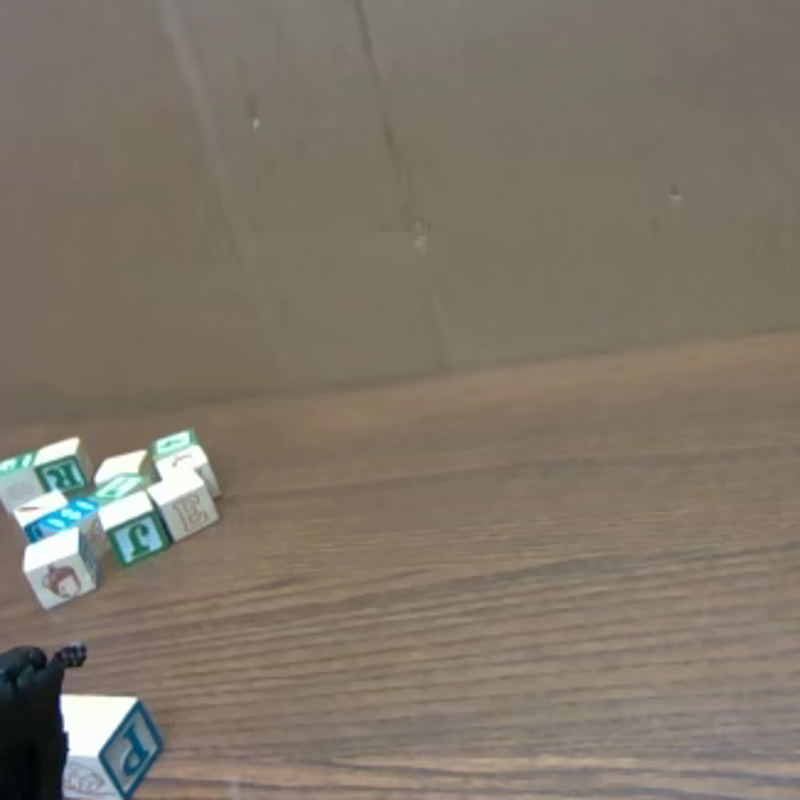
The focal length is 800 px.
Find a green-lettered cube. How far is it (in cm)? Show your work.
Pixel: (131, 518)
Edge pixels: (120, 498), (146, 557)
Apparent size = sqrt((146 - 120)**2 + (557 - 498)**2) = 64 px
Physical size ~ 4.0 cm
Depth = focal length * physical size / apparent size = 800 * 4.0 / 64 = 50.0 cm
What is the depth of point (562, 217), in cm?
58.5
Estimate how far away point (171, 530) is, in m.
0.496
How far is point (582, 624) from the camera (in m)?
0.363
